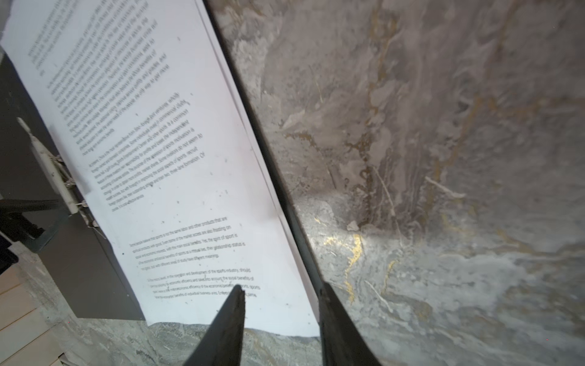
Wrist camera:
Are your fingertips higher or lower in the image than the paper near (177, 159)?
lower
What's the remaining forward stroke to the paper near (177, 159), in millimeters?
77
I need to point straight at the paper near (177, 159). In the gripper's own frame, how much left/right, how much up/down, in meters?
0.071 to the left; 0.034 up
